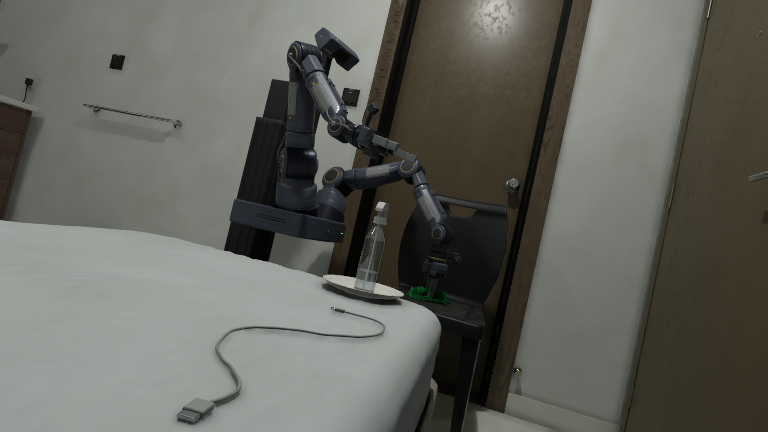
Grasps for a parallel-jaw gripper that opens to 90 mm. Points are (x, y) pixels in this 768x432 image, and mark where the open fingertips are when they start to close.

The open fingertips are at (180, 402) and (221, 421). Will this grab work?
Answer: Yes

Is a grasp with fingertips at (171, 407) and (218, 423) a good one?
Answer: Yes

